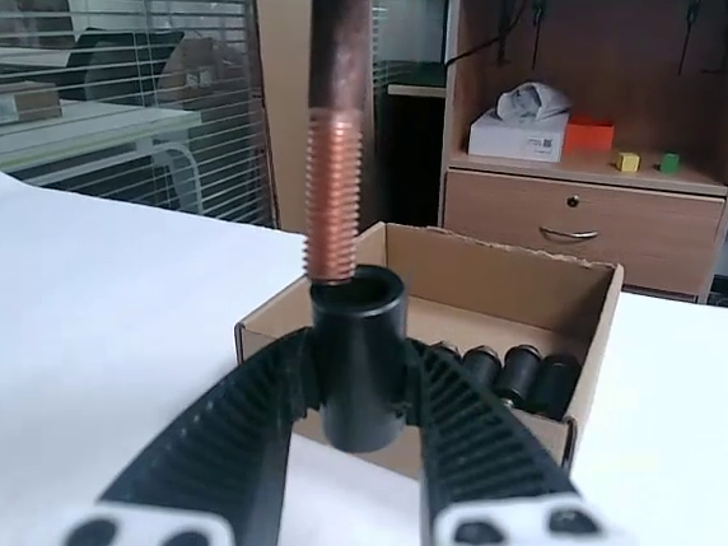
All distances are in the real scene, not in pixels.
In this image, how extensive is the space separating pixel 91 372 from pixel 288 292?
13.0 cm

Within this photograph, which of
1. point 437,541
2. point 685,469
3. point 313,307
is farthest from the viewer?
point 685,469

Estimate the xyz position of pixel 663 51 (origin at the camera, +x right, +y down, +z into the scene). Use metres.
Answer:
(0.790, -0.584, 1.489)

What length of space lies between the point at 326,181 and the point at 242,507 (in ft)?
0.188

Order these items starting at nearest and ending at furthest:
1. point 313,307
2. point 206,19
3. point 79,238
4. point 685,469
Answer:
point 313,307, point 685,469, point 79,238, point 206,19

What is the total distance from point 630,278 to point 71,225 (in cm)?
118.1

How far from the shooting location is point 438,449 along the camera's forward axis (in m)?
0.095

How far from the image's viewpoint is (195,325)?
0.415m

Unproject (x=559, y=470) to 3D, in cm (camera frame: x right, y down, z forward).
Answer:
(3.0, 3.1, 8.9)

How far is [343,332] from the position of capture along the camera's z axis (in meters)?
0.119

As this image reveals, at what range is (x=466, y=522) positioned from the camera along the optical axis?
77mm

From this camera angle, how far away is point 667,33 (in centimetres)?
147.1

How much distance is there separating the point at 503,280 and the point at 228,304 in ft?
0.687

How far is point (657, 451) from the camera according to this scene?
11.63 inches

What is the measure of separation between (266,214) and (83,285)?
1153mm

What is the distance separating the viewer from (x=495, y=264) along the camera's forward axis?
0.427m

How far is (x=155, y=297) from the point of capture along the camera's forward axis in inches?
17.73

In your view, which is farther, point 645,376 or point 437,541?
point 645,376

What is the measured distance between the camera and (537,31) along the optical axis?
1.572m

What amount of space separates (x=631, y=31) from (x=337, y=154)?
1.683 metres

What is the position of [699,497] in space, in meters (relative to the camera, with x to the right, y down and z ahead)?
(0.157, 0.105, 0.266)

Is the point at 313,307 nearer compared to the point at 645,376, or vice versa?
the point at 313,307

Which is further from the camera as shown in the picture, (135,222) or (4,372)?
(135,222)
